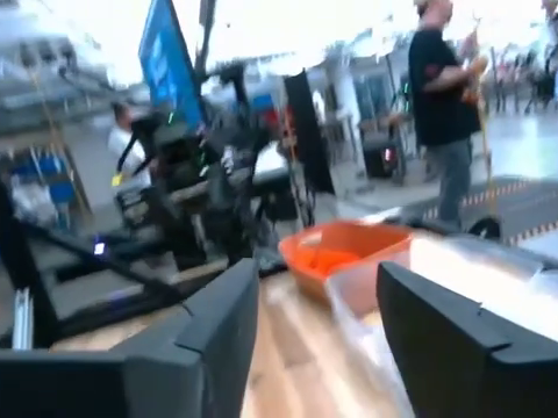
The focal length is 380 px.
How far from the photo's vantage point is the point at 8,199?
1.986 ft

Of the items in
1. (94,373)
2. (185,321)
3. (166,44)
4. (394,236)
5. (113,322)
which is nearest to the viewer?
(94,373)

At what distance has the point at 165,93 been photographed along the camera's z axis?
105.5cm

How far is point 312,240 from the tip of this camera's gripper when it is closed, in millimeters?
582

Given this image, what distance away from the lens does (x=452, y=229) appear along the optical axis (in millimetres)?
672

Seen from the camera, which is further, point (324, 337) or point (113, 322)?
point (113, 322)

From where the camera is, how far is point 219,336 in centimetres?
6.8

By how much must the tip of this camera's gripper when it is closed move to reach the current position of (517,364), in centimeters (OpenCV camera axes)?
(2.1, 0.3, -5.7)

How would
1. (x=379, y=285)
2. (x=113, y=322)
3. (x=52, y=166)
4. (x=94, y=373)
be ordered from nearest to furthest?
(x=94, y=373), (x=379, y=285), (x=113, y=322), (x=52, y=166)

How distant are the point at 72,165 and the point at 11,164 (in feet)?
1.950

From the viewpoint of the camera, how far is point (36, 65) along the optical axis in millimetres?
3804

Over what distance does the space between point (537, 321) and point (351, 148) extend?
4463 millimetres

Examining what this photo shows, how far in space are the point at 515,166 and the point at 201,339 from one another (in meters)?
4.968

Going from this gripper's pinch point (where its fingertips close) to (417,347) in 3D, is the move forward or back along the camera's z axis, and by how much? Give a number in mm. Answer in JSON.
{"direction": "back", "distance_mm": 29}

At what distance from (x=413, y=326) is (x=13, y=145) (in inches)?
189.74

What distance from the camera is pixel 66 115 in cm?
396.4

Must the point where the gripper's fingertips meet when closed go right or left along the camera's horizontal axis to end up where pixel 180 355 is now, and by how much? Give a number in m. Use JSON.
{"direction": "left", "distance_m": 0.027}

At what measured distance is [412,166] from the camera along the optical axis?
4633mm

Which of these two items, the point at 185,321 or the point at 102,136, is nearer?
the point at 185,321

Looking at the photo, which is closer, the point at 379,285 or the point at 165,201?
the point at 379,285

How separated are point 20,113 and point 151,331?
4.769 metres

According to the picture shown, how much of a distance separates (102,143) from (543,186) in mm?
4469

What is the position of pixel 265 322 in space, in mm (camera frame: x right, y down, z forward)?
(-19, 167, 557)

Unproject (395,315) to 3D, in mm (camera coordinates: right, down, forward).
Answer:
(28, 26, 91)

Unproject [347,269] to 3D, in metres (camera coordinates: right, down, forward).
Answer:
(0.085, 0.076, 0.471)

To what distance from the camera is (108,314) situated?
0.692m

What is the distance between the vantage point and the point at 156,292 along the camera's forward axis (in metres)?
0.685
